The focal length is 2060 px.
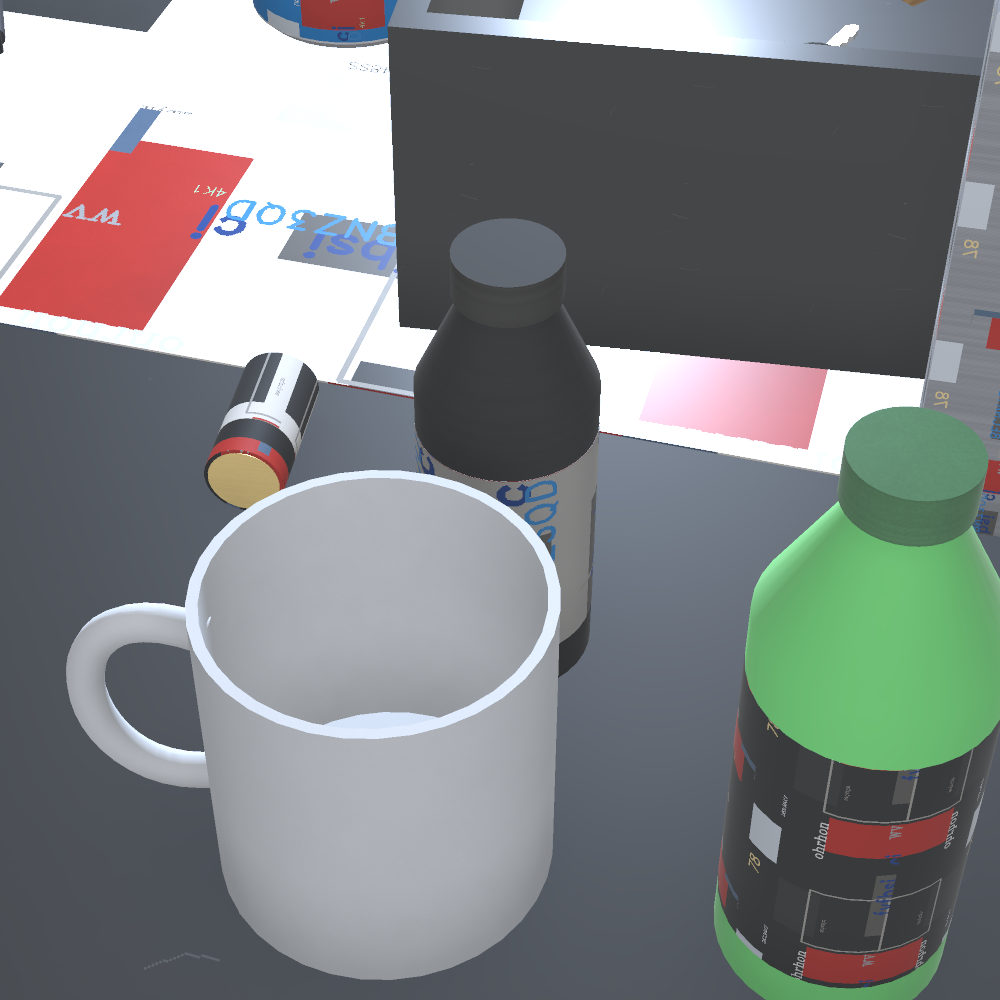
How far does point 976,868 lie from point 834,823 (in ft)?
0.35

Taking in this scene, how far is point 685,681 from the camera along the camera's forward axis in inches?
23.96

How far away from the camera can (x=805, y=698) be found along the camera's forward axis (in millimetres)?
451

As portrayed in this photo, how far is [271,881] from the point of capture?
518mm

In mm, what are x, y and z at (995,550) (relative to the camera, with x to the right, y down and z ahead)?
(156, 16, 649)

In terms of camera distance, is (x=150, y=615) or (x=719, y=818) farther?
(x=719, y=818)

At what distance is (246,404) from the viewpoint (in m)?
0.66

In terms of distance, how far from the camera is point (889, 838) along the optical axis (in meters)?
0.47

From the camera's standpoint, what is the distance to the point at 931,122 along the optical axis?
25.28 inches

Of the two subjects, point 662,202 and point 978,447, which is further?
point 662,202

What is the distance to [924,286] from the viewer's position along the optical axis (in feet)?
2.25

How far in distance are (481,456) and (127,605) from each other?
0.10m

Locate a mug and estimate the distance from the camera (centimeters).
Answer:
(362, 650), 57.5 centimeters

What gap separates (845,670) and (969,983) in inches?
5.23

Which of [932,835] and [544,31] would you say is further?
[544,31]

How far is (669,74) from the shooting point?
0.65 meters

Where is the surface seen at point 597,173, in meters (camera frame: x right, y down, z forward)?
(0.032, -0.107, 0.674)

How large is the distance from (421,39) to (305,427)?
130 mm
